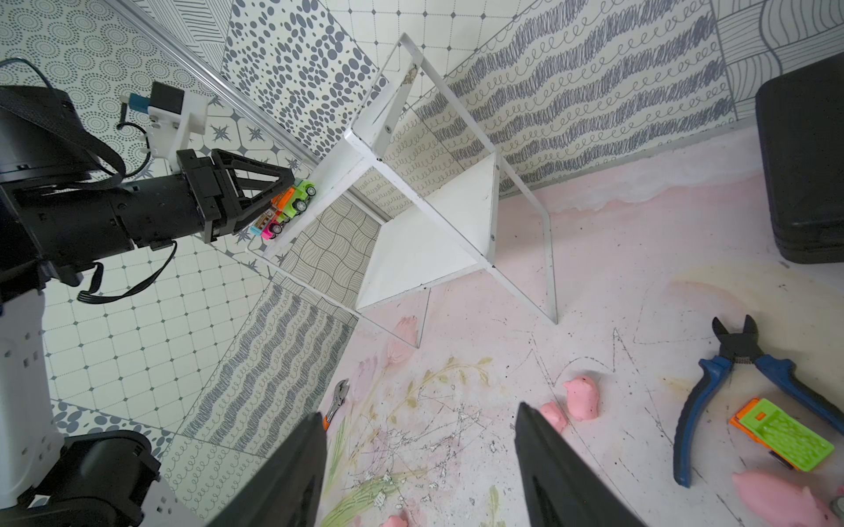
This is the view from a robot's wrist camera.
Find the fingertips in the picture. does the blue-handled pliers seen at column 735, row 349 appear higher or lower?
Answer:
Higher
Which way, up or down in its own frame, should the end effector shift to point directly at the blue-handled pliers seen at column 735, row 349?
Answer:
Down
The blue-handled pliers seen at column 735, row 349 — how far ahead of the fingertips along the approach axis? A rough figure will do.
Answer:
142 millimetres
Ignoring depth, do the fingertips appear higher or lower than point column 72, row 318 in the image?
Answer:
Lower
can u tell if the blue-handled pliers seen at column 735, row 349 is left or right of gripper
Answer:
Right
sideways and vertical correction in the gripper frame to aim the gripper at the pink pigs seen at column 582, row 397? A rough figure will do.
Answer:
180 millimetres right; 186 millimetres down
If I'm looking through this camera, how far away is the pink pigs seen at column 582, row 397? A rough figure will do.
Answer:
325 millimetres
